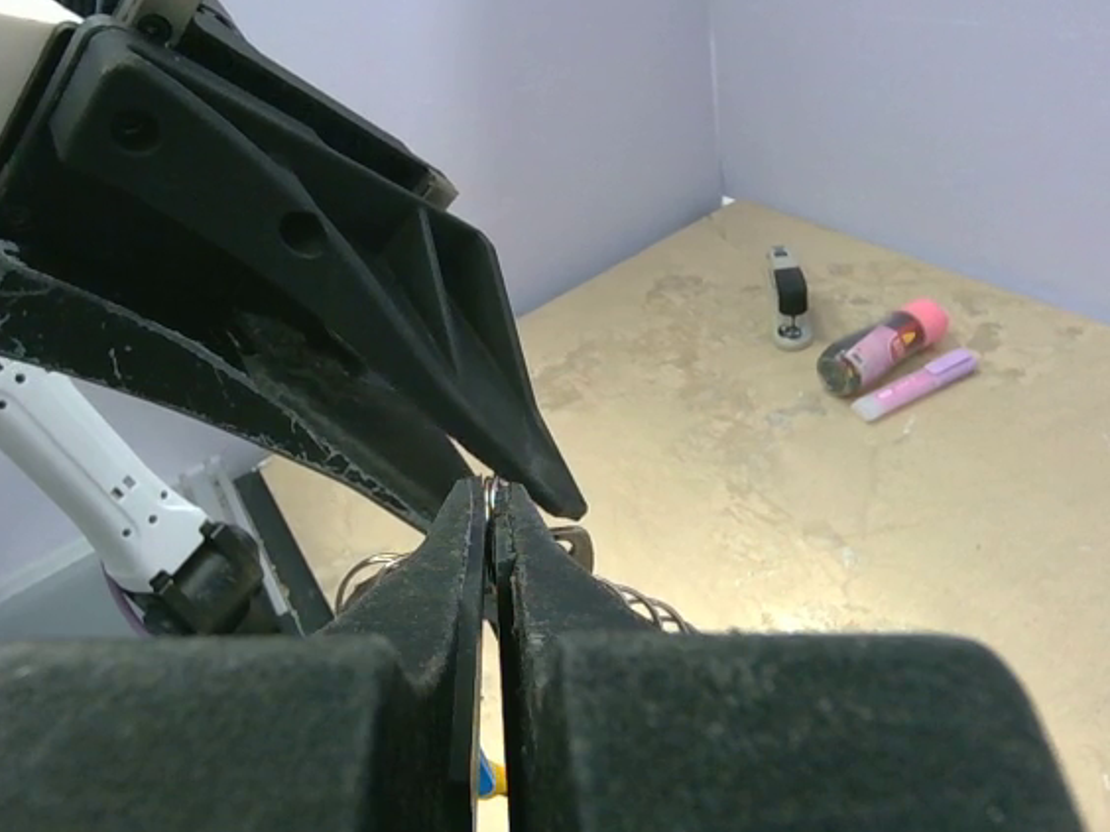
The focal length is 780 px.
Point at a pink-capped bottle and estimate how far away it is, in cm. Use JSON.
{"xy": [863, 356], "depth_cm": 67.6}
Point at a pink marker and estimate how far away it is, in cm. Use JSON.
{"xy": [955, 364], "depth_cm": 67.8}
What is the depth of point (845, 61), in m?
0.795
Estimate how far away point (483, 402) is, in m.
0.160
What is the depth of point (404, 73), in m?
0.772
